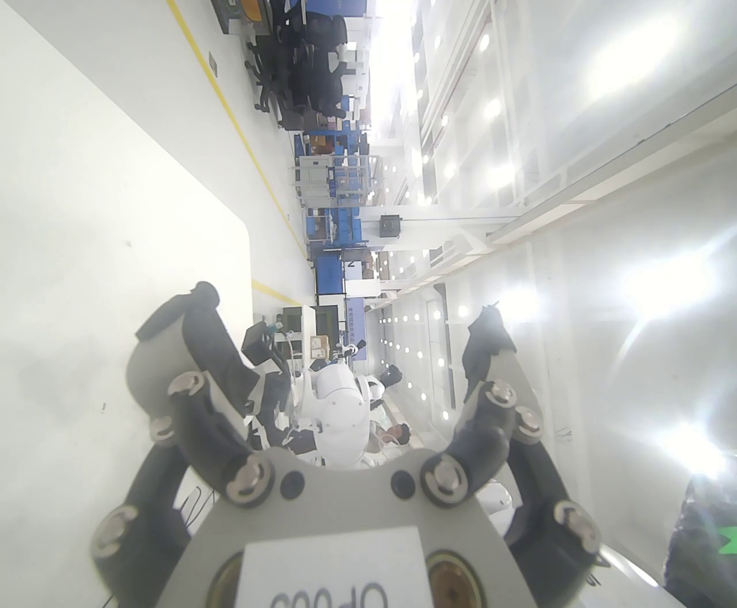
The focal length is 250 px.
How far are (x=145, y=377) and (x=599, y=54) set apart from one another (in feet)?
14.932

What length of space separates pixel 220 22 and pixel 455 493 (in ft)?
10.624

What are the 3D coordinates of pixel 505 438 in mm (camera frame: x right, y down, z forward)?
(45, 40, 76)

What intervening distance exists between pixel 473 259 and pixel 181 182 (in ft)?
18.079

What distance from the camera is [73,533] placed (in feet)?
0.828

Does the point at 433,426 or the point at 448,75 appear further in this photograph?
the point at 433,426

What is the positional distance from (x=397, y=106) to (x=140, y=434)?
8.037 meters

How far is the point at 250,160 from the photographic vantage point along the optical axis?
2755 millimetres

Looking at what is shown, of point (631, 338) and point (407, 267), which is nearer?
point (631, 338)

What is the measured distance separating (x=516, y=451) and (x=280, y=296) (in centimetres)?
384.9

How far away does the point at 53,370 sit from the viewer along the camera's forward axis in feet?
0.806

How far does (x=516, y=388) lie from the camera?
92 millimetres

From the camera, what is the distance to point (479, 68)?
4.645 meters

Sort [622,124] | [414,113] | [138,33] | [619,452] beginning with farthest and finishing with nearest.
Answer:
[414,113], [619,452], [622,124], [138,33]

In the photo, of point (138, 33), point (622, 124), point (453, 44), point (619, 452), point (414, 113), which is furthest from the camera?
point (414, 113)

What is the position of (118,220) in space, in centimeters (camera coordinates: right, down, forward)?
(-29.7, -10.2, 32.3)

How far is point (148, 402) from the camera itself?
0.087 metres

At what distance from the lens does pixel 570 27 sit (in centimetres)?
309.4

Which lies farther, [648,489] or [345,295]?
[345,295]

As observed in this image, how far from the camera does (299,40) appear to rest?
2690 millimetres

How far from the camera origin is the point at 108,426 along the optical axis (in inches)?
11.71

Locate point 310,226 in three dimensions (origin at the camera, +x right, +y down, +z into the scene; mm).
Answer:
(-1077, -1828, 6211)

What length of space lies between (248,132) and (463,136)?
4.614m
